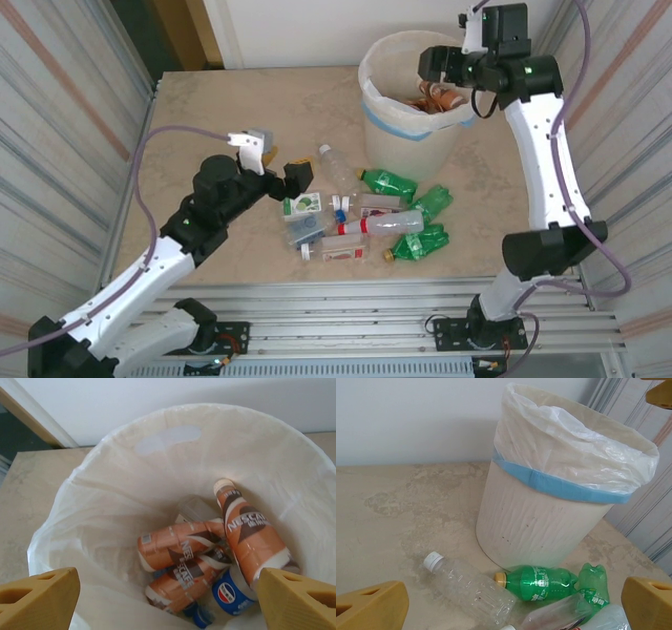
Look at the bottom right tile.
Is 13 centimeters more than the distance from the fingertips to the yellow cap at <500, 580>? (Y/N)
N
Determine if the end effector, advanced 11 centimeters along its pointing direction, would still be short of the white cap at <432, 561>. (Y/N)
Y
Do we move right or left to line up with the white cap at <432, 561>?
left
